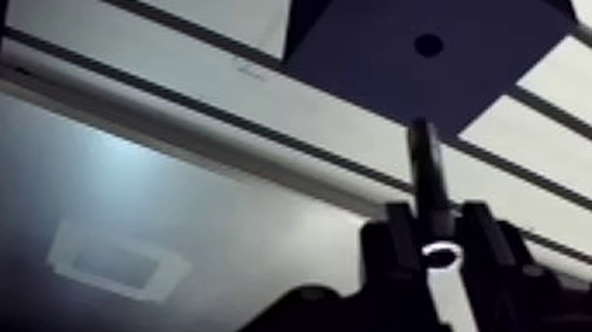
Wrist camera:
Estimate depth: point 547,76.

12.5 inches.

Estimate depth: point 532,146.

14.1 inches.

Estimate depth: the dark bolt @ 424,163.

7.3 inches.

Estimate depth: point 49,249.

18.7 inches.

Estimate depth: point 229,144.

15.1 inches.

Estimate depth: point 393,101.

9.5 inches.

